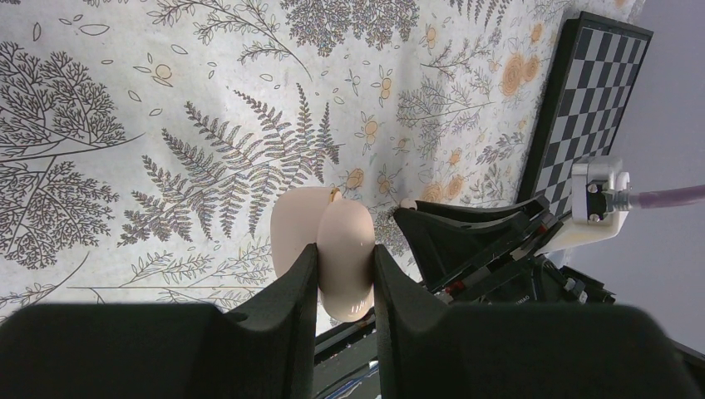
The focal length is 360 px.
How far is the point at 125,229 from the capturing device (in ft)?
0.66

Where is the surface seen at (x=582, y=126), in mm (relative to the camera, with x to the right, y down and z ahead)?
(345, -116, 536)

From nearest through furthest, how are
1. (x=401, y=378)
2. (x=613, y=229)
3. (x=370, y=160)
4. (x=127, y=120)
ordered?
(x=401, y=378), (x=127, y=120), (x=613, y=229), (x=370, y=160)

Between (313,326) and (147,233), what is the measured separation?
0.15 meters

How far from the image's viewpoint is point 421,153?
34.5cm

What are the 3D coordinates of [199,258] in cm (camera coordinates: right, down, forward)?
(-10.2, 3.7, 23.6)

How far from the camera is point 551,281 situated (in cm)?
26.2

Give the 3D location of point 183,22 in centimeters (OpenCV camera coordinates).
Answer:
(-8.8, -9.3, 18.3)

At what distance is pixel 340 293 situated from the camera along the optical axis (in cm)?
13.8

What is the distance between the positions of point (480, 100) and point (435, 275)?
0.20 m

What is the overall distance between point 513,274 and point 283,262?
17.2 centimetres

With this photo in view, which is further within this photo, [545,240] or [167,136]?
[545,240]

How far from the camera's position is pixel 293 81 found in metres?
0.23

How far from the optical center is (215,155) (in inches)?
8.61

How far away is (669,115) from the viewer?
624mm

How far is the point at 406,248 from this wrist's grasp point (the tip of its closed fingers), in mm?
247

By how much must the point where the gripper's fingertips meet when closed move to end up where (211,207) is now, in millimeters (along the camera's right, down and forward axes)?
(-89, -16, 79)

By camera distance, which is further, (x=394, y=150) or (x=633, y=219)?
(x=633, y=219)

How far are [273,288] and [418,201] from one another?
26.7 centimetres

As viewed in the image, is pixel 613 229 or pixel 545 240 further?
pixel 545 240

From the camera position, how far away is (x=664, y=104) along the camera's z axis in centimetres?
62.5

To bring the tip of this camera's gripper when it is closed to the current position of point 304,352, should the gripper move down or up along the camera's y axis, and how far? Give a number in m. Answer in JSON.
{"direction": "down", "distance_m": 0.018}

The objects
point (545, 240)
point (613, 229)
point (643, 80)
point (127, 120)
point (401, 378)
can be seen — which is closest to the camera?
point (401, 378)

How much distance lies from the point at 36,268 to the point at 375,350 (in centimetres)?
33.4

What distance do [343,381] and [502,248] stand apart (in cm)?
25.3

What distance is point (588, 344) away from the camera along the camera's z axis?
0.105ft

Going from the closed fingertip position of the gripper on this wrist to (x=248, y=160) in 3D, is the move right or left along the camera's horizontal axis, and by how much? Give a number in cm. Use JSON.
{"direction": "left", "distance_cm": 6.7}
